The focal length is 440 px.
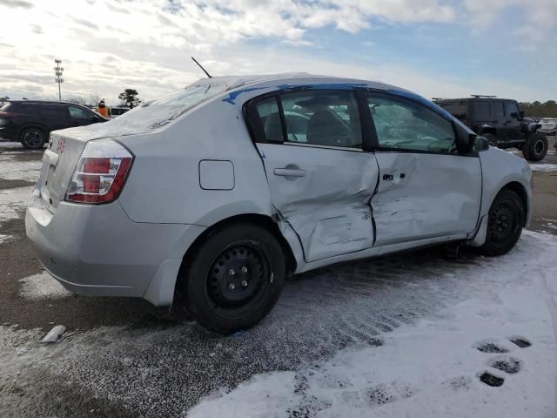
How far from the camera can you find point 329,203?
3.11 metres

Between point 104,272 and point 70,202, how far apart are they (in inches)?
16.9

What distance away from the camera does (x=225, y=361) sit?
2.57 metres

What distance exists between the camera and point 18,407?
7.09ft

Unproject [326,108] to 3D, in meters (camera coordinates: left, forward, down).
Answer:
(-0.35, 3.21, -0.73)

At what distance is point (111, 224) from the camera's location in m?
2.37

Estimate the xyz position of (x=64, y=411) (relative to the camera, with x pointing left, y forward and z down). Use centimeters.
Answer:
(103, 214, 98)

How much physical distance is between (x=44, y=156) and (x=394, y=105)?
2.66m

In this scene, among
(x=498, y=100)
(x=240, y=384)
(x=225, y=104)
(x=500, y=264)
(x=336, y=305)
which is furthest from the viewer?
(x=498, y=100)

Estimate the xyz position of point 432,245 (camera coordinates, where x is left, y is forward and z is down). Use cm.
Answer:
(-134, 386, 31)

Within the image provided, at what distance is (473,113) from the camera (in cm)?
1248

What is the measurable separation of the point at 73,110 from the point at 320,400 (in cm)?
1580

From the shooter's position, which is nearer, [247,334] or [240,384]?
[240,384]

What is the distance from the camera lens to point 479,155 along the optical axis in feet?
13.3

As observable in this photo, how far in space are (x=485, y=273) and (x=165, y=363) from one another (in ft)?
9.55

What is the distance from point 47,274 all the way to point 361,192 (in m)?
2.78

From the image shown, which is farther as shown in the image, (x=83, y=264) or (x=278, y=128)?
(x=278, y=128)

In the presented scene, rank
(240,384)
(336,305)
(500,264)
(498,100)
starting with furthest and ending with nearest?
1. (498,100)
2. (500,264)
3. (336,305)
4. (240,384)

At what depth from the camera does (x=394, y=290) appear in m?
3.60

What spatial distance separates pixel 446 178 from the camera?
3.76 m

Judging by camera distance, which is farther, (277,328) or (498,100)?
(498,100)

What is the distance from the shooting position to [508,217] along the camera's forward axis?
4.41 meters

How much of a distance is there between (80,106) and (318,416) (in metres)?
16.0
